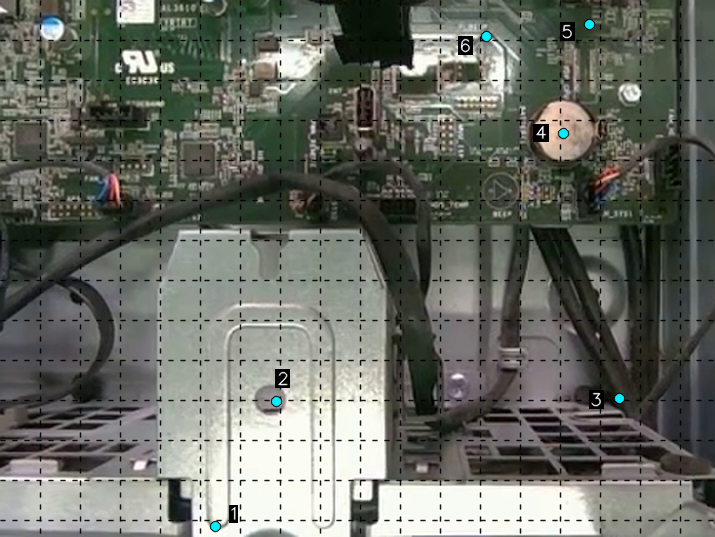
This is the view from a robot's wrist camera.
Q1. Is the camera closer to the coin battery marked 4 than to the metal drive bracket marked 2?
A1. No

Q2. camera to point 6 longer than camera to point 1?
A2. Yes

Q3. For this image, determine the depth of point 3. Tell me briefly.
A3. Estimated at 20.9 cm.

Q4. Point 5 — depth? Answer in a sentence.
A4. I'd estimate 21.3 cm.

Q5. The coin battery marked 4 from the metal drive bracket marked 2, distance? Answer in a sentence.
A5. They're about 13.2 cm apart.

